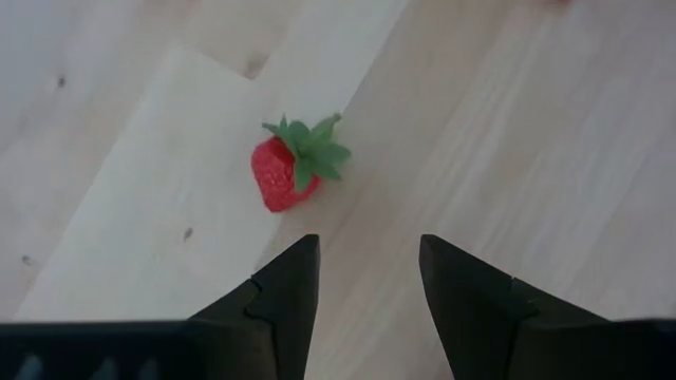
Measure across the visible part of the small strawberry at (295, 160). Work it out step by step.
Actual span ≈ 4.0 cm
Endpoints: (254, 173), (341, 147)
Span in the image = √((341 - 254)² + (173 - 147)²) = 91 px
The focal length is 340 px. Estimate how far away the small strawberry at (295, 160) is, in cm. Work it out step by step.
Distance from the camera = focal length · actual span / span in the image = 340 · 4.0 / 91 = 14.9 cm
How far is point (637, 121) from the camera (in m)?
0.167
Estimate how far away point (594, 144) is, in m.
0.167
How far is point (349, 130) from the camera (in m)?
0.169
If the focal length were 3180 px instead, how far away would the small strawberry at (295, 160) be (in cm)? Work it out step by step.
Distance from the camera = focal length · actual span / span in the image = 3180 · 4.0 / 91 = 139.8 cm
